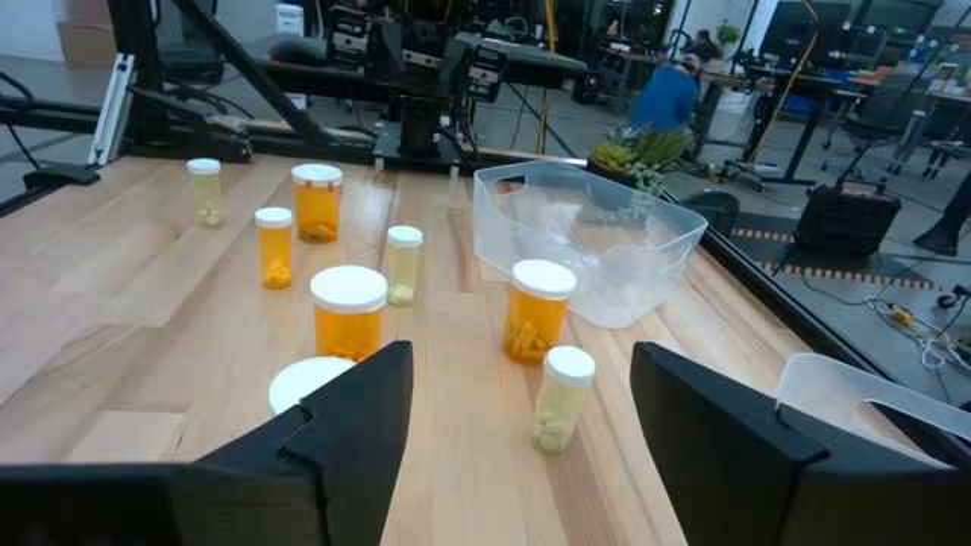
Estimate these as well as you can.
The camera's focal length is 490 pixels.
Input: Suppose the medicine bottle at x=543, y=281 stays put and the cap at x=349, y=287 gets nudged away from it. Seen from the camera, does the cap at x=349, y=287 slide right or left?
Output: Left.
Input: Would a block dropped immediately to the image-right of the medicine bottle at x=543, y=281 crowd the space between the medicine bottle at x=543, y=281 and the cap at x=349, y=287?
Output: No.
